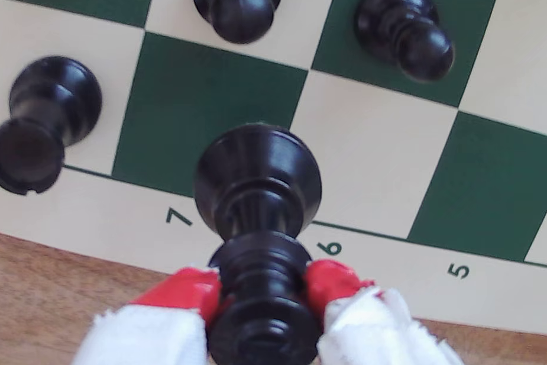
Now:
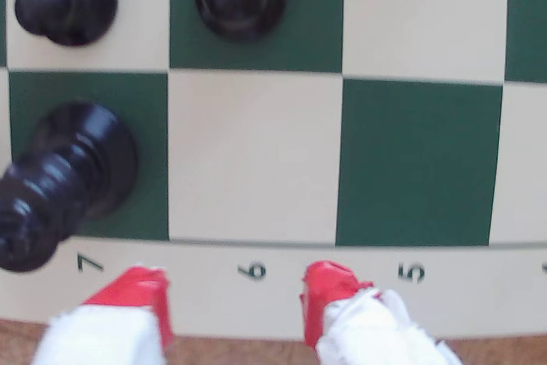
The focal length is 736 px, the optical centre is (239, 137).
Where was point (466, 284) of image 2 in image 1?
[491, 291]
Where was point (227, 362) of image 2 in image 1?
hidden
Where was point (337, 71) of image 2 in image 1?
[455, 105]
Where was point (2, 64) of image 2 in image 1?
[140, 24]
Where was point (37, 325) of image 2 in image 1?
[105, 262]
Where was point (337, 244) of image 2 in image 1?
[408, 238]
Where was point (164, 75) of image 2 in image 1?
[304, 72]
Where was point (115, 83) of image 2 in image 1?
[254, 68]
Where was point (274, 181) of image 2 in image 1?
[371, 183]
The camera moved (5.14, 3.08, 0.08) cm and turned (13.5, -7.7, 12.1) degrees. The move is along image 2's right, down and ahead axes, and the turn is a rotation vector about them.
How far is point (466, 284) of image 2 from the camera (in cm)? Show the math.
Match in image 1: (491, 291)
Lens distortion: too large to triangulate
Depth by eye ~ 16.1 cm
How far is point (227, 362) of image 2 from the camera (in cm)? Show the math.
Match in image 1: hidden, so can't triangulate
Depth by eye ~ 16.7 cm
